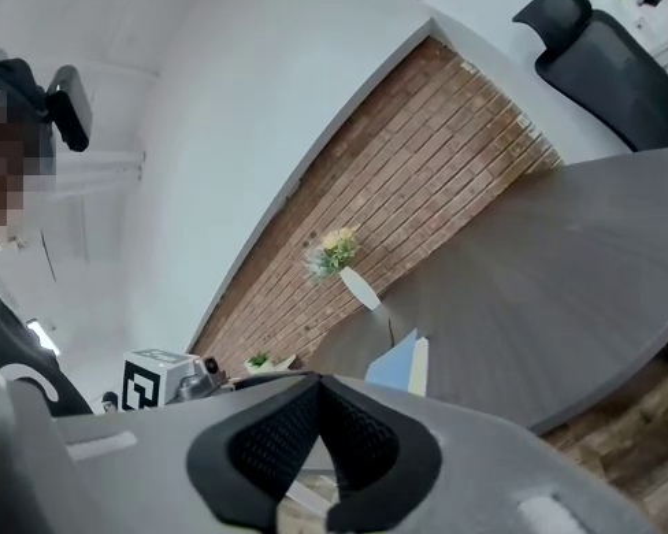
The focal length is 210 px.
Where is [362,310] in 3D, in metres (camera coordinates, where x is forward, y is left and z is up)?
(0.953, -0.132, -0.201)

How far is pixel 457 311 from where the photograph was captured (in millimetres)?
365

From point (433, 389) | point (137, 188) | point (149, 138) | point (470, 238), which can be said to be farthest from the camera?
point (137, 188)

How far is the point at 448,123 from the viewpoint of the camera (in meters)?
0.662

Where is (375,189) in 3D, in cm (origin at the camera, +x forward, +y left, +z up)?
(84.0, -17.6, 32.4)

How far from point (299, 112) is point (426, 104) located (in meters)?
0.504

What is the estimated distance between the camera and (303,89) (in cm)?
69.2

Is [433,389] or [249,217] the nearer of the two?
[433,389]

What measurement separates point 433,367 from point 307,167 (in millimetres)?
926

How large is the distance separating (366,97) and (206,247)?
1.171 metres

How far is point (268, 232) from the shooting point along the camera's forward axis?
109.6 centimetres

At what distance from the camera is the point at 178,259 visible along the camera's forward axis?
1.317 metres

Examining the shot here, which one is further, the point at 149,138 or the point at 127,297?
the point at 127,297

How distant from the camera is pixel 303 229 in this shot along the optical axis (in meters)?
1.017

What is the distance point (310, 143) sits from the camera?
754 mm

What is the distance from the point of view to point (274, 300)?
1226 mm

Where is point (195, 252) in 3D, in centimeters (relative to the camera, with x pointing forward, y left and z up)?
(121.1, 92.1, 10.4)

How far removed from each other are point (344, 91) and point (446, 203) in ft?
1.893

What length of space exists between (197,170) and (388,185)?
1.052 meters

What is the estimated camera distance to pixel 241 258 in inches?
43.87

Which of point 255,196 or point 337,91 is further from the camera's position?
point 255,196

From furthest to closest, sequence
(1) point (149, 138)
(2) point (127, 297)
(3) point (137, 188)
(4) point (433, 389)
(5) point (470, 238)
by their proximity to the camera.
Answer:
(2) point (127, 297)
(3) point (137, 188)
(1) point (149, 138)
(5) point (470, 238)
(4) point (433, 389)
